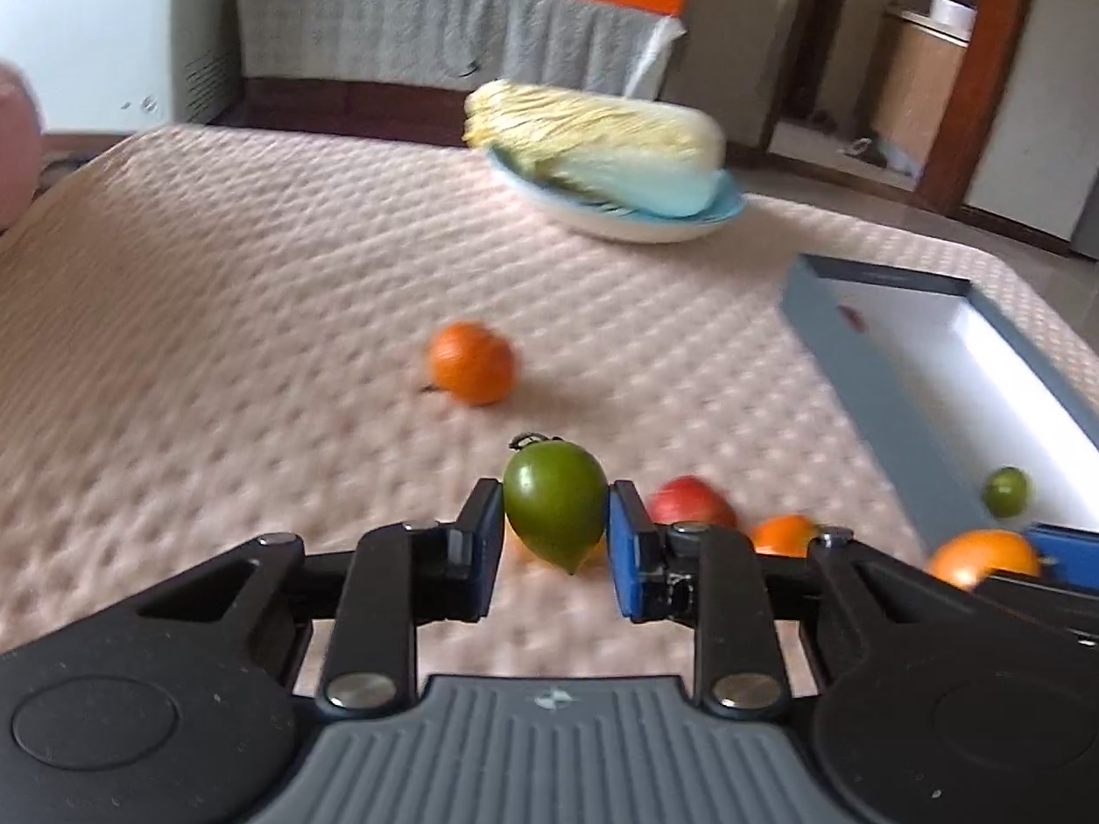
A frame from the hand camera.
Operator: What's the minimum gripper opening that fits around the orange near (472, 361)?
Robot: about 0.042 metres
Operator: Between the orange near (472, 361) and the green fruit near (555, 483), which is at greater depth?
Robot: the orange
